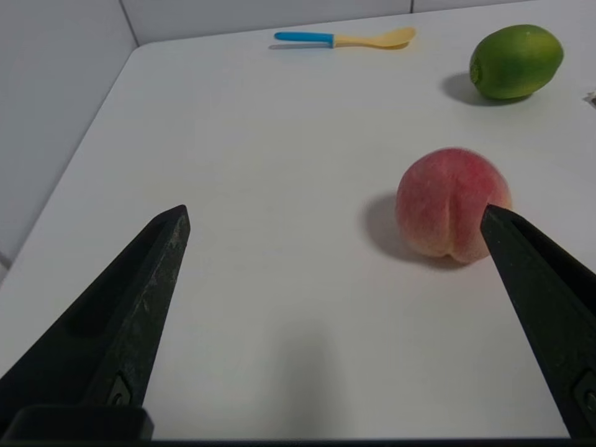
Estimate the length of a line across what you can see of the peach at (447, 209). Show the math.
Physical size: about 7.2 cm
Opposite edges: (425, 255), (476, 152)
Size in the image = sqrt((476 - 425)^2 + (255 - 152)^2) = 115 px
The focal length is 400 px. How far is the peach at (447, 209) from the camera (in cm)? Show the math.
Distance from the camera = focal length * physical size / size in the image = 400 * 7.2 / 115 = 25.0 cm
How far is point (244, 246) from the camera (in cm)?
30.5
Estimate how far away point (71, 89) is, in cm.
41.0
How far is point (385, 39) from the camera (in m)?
0.499
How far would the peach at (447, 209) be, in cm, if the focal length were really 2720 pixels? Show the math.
Distance from the camera = focal length * physical size / size in the image = 2720 * 7.2 / 115 = 170.3 cm
